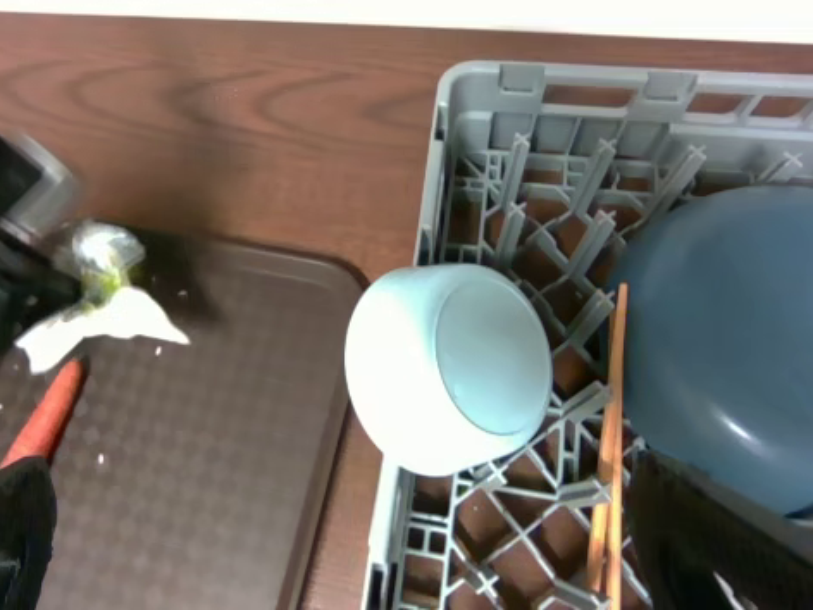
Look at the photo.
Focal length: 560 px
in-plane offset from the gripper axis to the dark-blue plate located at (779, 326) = right: 0.230 m; down: 0.065 m
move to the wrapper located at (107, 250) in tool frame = left: 0.184 m; down: 0.076 m; forward: 0.334 m
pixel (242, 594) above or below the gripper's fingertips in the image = below
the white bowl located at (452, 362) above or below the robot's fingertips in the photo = above
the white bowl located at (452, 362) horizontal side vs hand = right
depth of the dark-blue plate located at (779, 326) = 0.293 m
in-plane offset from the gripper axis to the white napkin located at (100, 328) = left: 0.191 m; down: 0.132 m
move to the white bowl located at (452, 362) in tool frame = right: 0.051 m; down: 0.068 m; forward: 0.158 m
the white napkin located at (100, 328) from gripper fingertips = 0.389 m
